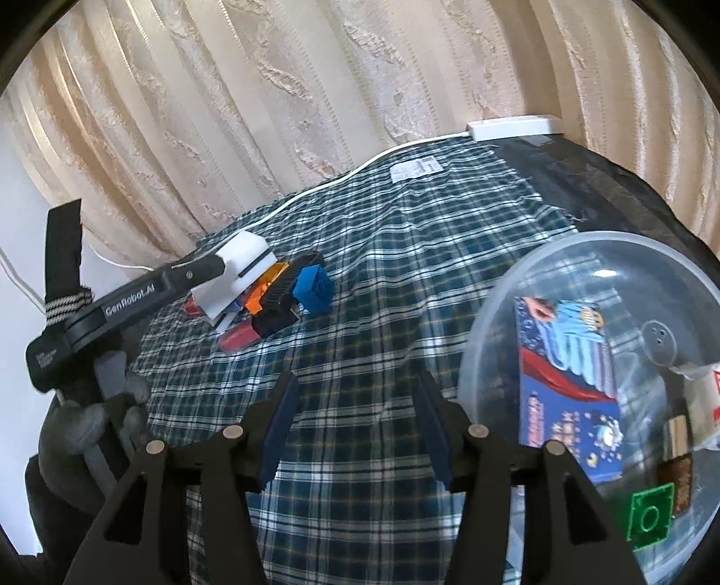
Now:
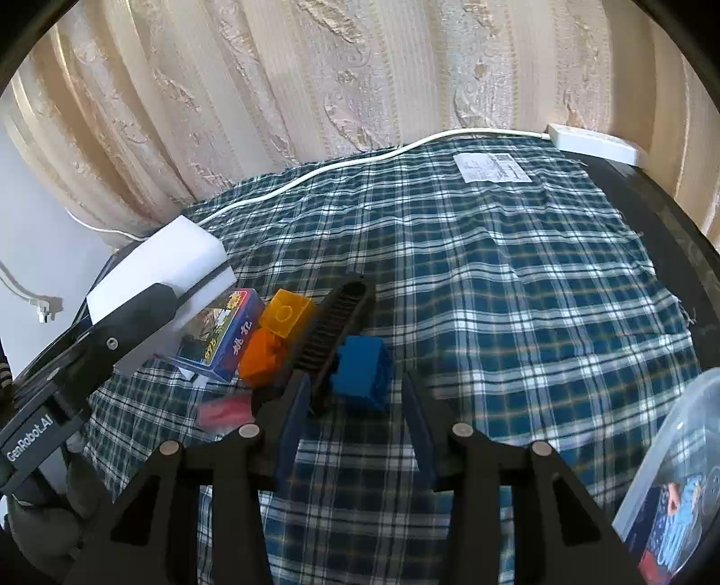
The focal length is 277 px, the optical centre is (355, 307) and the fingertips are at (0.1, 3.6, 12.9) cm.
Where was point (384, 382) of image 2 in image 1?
[318, 284]
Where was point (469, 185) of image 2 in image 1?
[395, 184]
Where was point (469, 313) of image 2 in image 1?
[377, 250]
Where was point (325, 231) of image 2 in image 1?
[300, 233]
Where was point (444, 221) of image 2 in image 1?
[374, 209]
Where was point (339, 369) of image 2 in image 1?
[296, 285]
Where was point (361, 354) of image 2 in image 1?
[308, 274]
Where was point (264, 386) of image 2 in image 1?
[261, 311]
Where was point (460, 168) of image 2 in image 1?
[392, 175]
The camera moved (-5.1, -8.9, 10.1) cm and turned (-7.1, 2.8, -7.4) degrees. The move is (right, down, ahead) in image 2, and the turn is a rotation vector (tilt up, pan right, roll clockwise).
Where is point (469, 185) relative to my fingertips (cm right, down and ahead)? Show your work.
Same point in image 1: (395, 184)
Lens distortion: too large to triangulate
Estimated depth ≈ 24.5 cm
Right of the camera ≈ 11.6 cm
Down from the camera ≈ -12.4 cm
Offset = (right, down, depth) − fingertips = (11.6, -12.4, 24.5) − (0.1, 3.6, 12.9) = (11.5, -16.0, 11.6) cm
Would closing now pinch that exact spot? no
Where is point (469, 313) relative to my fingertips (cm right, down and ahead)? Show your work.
Same point in image 1: (377, 250)
Lens distortion: small
Corrected for the turn = (377, 250) rotated by (7.1, -2.8, 7.4) degrees = (374, 216)
Shift in y = 216 − 313 = -97 px
Pixels from centre = 216 − 307 = -91 px
Depth = (focal length × move down − pixels from centre × move ahead) ÷ shift = (277 × (-8.9) − (-91) × 10.1) ÷ (-97) = (-2465.3 − (-919.1)) ÷ (-97) = -1546.2 ÷ (-97) = 15.9 cm
Right of the camera ≈ 7.0 cm
Down from the camera ≈ 0.4 cm
Offset = (right, down, depth) − fingertips = (7.0, 0.4, 15.9) − (0.1, 3.6, 12.9) = (6.9, -3.2, 3.0) cm
Would closing now pinch that exact spot? no
